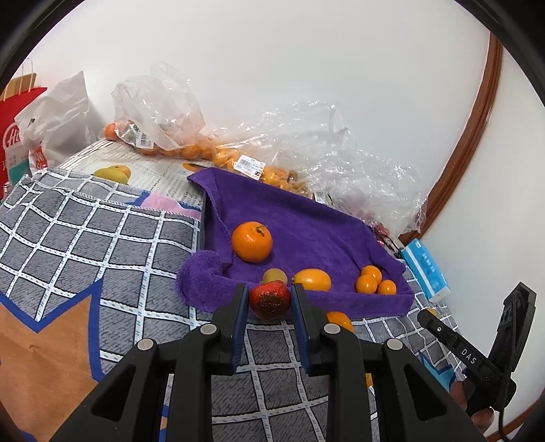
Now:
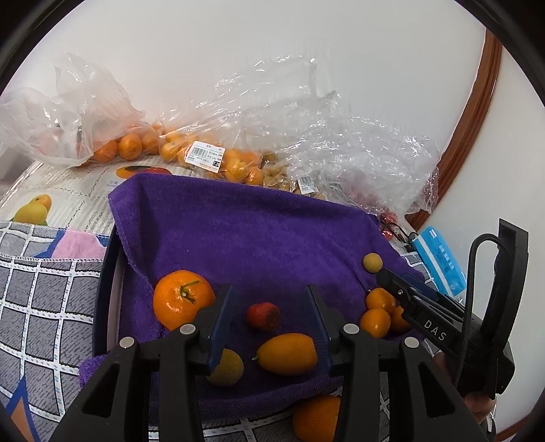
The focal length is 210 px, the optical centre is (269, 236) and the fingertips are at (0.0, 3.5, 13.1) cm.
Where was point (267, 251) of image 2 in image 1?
[294, 232]
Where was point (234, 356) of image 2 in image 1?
[282, 272]
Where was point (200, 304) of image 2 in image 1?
[266, 238]
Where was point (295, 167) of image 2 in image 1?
[314, 183]
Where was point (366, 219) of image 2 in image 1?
[363, 227]
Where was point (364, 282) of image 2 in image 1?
[359, 265]
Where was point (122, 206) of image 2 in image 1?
[207, 183]
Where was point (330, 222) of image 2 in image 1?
[335, 224]
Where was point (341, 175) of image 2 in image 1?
[346, 192]
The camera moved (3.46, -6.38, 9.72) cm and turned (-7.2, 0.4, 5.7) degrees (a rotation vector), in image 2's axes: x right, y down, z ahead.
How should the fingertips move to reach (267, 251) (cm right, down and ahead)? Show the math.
In image 1: (294, 232)
Lens distortion: small
Corrected for the turn = (294, 232) rotated by (7.2, -0.4, -5.7) degrees = (291, 203)
Shift in y = 203 − 251 = -48 px
Pixels from centre = 203 − 236 = -33 px
Depth = (focal length × move down − pixels from centre × move ahead) / shift = (210 × (-6.38) − (-33) × 9.72) / (-48) = (-1339.8 − (-320.76)) / (-48) = -1019.04 / (-48) = 21.2 cm
Right of the camera = (x − centre x) × depth / focal length = (267 − 269) × 21.2 / 210 = -0.2 cm
Down from the camera = (y − centre y) × depth / focal length = (251 − 236) × 21.2 / 210 = 1.5 cm
From the fingertips = (right, down, depth) − fingertips = (-0.2, 1.5, 21.2) − (0.0, 3.5, 13.1) = (-0.2, -2.0, 8.1) cm
If I closed now, would that point be between the fingertips? no
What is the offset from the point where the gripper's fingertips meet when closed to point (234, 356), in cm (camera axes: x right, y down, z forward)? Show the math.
In image 1: (282, 272)
Lens distortion: too large to triangulate
Depth by eye ≈ 11.1 cm
Right of the camera ≈ -2.1 cm
Down from the camera ≈ 7.3 cm
From the fingertips = (right, down, depth) − fingertips = (-2.1, 7.3, 11.1) − (0.0, 3.5, 13.1) = (-2.1, 3.8, -2.0) cm
If I closed now, would that point be between the fingertips? no
